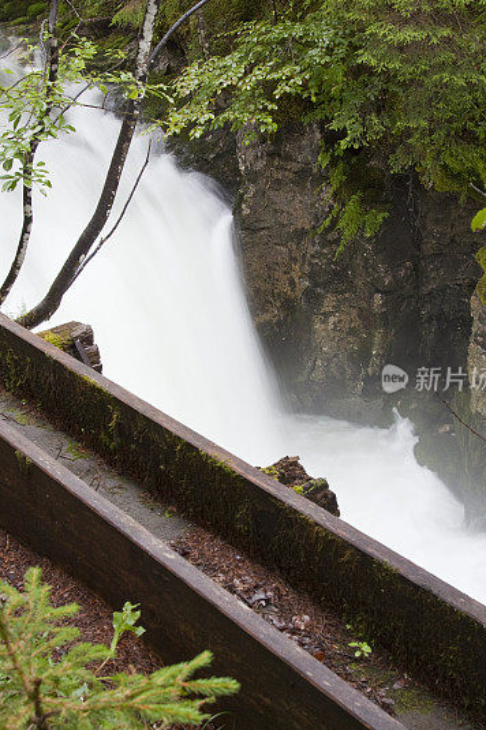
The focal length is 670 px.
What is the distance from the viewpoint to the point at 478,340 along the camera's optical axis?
26.9 feet

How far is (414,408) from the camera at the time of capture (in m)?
10.0

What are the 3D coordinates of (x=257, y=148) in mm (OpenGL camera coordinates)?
(199, 3057, -9496)

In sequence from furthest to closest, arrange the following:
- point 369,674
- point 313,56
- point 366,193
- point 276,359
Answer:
point 276,359 → point 366,193 → point 313,56 → point 369,674

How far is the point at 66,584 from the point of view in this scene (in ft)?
7.81

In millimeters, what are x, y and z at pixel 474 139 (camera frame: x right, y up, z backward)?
(2620, 2551, -7675)

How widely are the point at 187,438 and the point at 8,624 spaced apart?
1.50 meters

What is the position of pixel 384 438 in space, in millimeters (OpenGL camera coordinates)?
(2164, -1133, -10272)

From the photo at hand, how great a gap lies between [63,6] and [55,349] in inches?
465

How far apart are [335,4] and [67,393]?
5.27 meters

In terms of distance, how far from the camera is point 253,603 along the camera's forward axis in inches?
95.1

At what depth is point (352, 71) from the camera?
805cm

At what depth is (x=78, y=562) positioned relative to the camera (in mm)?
2343

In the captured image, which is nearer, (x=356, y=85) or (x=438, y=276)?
(x=356, y=85)

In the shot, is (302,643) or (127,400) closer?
(302,643)

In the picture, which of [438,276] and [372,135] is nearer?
[372,135]

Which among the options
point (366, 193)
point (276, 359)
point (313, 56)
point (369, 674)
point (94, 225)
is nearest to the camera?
point (369, 674)

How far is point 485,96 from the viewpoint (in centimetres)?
676

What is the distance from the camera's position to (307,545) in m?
2.38

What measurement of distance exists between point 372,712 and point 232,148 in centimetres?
1048

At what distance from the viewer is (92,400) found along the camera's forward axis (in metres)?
3.10

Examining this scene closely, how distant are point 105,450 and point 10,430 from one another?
0.64 metres

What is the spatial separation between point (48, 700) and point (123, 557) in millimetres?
985
